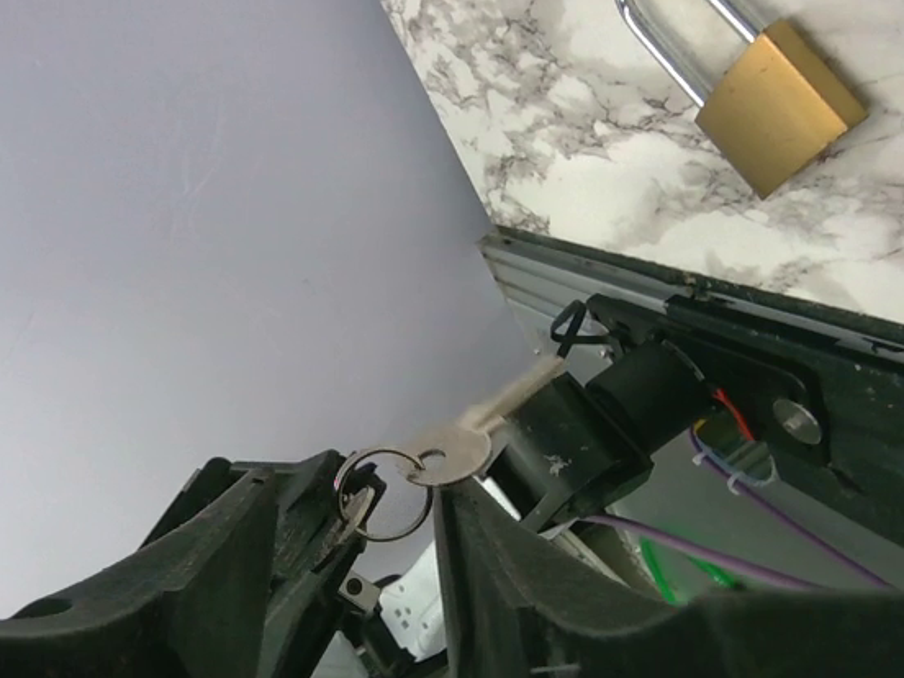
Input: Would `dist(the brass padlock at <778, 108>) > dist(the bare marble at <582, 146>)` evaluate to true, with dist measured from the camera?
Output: no
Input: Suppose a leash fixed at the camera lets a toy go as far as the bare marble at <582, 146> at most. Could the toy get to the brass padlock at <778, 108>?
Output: yes
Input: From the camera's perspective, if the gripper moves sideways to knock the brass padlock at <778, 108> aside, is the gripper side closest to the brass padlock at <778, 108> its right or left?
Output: right
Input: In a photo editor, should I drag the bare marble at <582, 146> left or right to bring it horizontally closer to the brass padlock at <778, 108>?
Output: right
